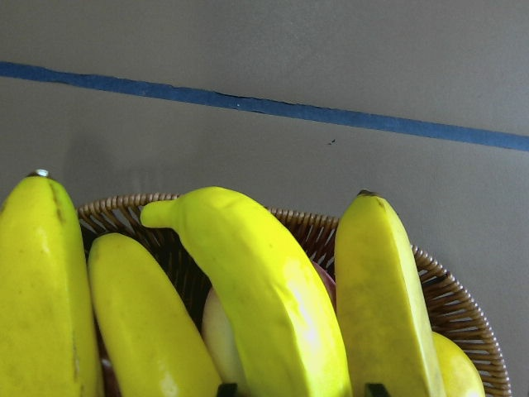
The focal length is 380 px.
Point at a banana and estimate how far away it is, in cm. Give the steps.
Position in the image: (267, 283)
Edge pixels: (227, 314), (310, 261)
Size in pixels = √((310 - 227)² + (314 - 261)²) = 98 px
Actual size ≈ 3.8 cm
Depth = focal length × actual size / size in pixels = 380 × 3.8 / 98 = 14.7 cm
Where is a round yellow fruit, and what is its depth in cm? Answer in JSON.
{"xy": [461, 380], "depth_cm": 18.2}
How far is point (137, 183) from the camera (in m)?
0.254
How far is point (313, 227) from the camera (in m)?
0.214
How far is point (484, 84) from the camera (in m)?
0.259
